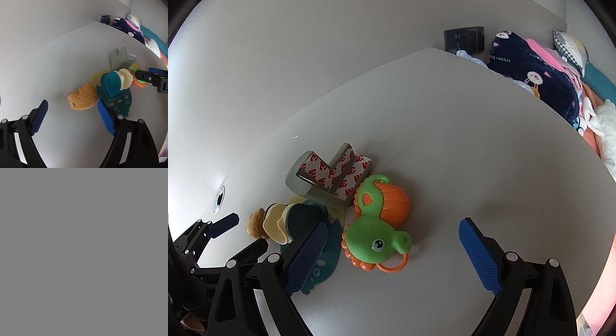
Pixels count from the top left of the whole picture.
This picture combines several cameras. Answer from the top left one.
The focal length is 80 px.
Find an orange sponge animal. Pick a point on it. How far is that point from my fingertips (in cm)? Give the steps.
Where the fingertips would meet: at (73, 103), depth ~ 13.1 cm
Orange sponge animal: at (82, 98), depth ~ 10.8 cm
Forward = object depth - fingertip depth = 10.8 - 13.1 = -2.3 cm
Right of the fingertips ~ 1.3 cm
Down from the fingertips ~ -1.3 cm
Distance = sqrt(forward**2 + right**2 + down**2) = sqrt((-2.3)**2 + 1.3**2 + (-1.3)**2) = 2.9 cm
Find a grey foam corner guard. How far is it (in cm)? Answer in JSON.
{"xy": [120, 59], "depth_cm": 12.1}
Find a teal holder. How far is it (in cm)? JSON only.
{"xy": [111, 84], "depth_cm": 12.3}
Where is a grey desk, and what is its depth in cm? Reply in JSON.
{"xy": [23, 72], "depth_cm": 16.9}
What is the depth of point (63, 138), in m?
0.102
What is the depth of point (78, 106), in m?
0.109
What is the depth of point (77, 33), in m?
0.253
